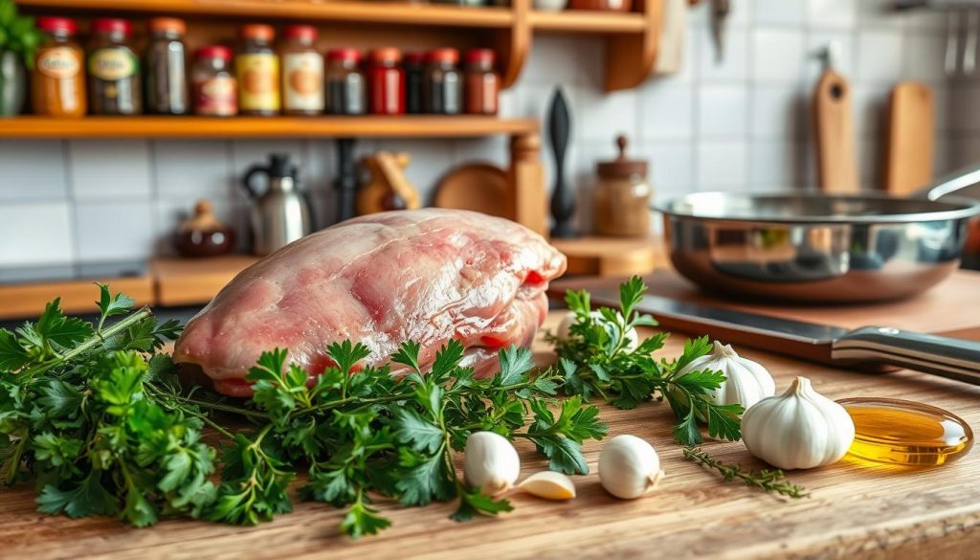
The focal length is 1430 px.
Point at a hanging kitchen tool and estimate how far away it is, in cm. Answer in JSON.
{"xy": [835, 129], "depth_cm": 229.1}
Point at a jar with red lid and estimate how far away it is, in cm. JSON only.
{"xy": [57, 71], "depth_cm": 177.1}
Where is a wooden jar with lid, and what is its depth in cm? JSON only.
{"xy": [622, 196], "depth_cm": 209.3}
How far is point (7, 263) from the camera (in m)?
1.89
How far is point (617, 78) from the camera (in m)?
2.15
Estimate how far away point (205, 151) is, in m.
1.97
